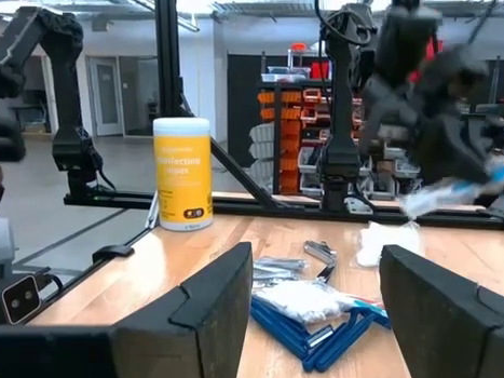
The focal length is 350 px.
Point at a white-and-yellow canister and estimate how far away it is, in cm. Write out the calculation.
Position in the image: (182, 173)
Edge pixels: (180, 117), (185, 230)
Apparent size = sqrt((185 - 180)^2 + (230 - 117)^2) = 113 px
Real size ≈ 21.8 cm
Depth = focal length * real size / apparent size = 350 * 21.8 / 113 = 67.5 cm
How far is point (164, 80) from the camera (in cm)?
73.1
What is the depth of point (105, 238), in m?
2.821
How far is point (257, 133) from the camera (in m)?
2.937
